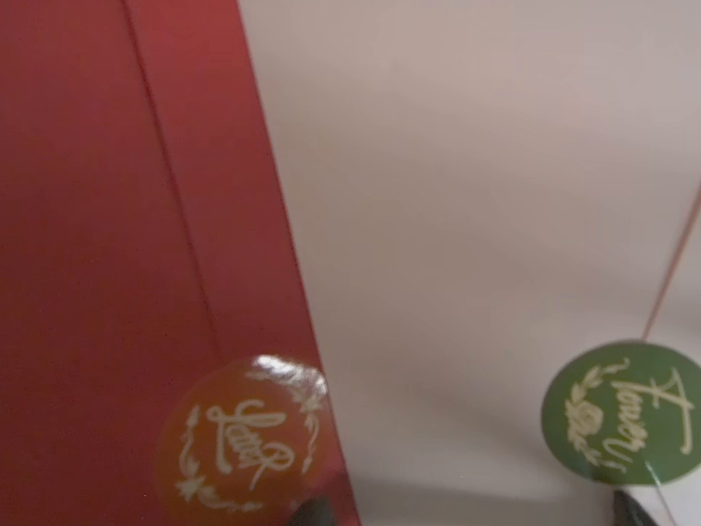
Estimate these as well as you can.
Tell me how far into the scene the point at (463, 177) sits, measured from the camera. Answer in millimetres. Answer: 74 mm
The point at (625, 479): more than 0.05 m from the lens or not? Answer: yes
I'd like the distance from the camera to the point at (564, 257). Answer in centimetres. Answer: 7.9 cm
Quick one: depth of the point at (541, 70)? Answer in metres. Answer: 0.064 m
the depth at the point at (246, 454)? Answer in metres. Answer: 0.100 m
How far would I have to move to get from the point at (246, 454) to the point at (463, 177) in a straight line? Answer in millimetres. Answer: 62 mm
